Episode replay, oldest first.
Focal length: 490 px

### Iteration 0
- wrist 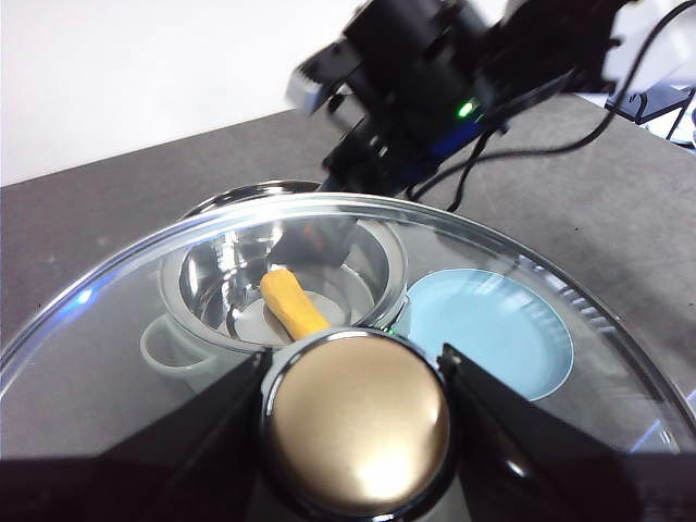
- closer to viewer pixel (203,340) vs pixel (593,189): pixel (203,340)

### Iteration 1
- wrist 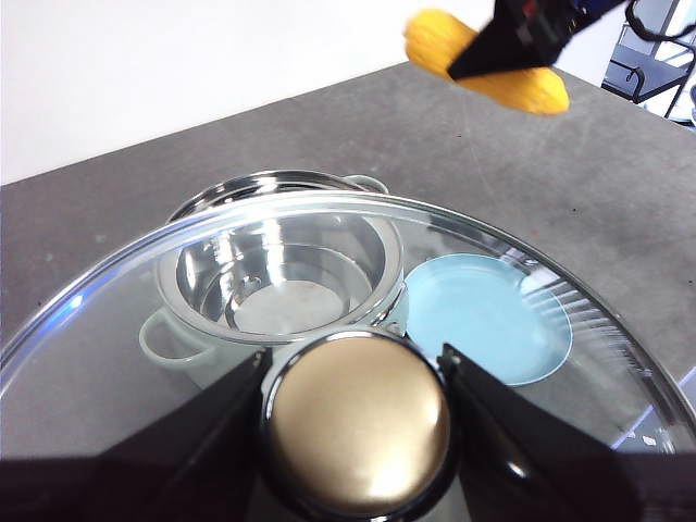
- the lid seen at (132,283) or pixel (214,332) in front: lid seen at (132,283)
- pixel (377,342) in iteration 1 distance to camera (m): 0.11
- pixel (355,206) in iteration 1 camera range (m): 0.22
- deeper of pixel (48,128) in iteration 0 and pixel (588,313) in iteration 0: pixel (48,128) in iteration 0
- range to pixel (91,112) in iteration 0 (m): 0.77
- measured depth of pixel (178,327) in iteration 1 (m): 0.43
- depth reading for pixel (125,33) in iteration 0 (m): 0.72
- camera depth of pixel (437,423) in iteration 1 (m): 0.10
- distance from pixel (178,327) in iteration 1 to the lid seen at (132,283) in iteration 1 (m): 0.25
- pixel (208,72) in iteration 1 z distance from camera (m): 0.85
